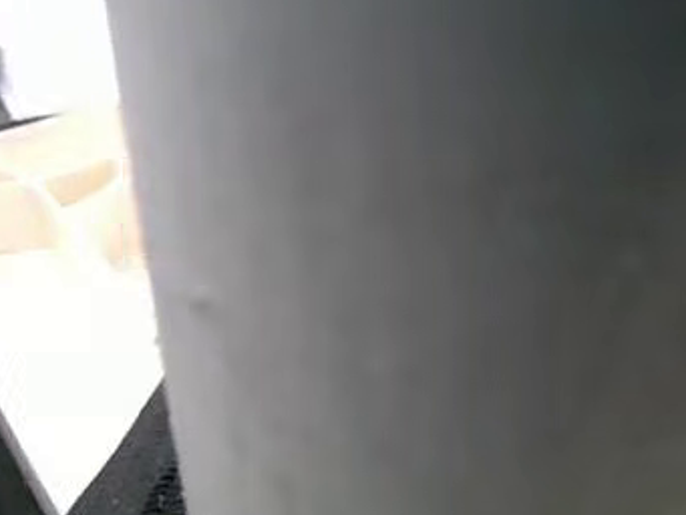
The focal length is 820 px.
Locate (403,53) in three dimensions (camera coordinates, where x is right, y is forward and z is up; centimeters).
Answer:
(0.3, 4.3, 1.1)

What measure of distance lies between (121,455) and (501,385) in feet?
0.13

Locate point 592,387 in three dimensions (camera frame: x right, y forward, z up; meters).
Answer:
(0.015, 0.049, -0.008)

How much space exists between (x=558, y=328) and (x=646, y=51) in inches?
0.65

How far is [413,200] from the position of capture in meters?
0.05

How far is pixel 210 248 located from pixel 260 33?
15 mm

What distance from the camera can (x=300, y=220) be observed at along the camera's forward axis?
49 mm

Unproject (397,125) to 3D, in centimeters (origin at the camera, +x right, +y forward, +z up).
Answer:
(0.3, 4.5, 0.7)

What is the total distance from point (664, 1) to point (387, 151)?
0.02 m

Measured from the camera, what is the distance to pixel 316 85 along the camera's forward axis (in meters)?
0.04

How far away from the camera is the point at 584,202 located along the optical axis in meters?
0.04

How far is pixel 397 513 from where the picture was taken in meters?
0.06

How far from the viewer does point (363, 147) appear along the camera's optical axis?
4.6 centimetres

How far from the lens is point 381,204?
4.7 centimetres

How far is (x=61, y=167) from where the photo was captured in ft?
1.32

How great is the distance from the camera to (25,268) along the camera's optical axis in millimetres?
362
